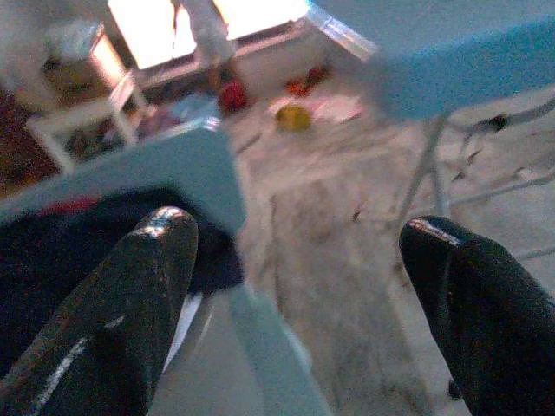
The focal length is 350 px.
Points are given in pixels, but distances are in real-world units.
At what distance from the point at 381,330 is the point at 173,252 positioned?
0.895m

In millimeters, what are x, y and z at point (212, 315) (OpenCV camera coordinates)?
(-62, 98, 324)

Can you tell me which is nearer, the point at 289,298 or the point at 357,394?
the point at 357,394

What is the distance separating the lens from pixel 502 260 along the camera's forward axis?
0.069 meters

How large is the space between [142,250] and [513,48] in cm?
22.0

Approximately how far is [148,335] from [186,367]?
229 millimetres

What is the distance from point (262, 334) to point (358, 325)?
0.384m

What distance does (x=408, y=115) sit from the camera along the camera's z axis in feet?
0.721

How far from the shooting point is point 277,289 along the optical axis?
105.8cm

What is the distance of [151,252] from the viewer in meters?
0.072

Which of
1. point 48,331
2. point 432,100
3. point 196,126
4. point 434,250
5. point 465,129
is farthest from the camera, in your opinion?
point 465,129

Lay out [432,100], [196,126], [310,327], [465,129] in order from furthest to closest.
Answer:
[310,327]
[465,129]
[196,126]
[432,100]

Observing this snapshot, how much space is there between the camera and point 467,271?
0.229ft

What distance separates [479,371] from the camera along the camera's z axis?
0.068m

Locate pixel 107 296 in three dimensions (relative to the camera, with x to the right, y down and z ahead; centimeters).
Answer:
(-3.0, 1.5, 6.2)

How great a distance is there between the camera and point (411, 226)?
0.317ft

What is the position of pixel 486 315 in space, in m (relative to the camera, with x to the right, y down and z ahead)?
(0.038, 0.019, 0.065)

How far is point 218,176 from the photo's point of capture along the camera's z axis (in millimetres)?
526

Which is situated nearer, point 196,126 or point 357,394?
point 196,126

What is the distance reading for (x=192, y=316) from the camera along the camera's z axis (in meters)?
0.281

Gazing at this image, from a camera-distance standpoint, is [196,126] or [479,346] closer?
[479,346]

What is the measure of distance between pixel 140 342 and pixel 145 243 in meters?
0.020

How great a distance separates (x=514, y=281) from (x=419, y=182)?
2.473ft
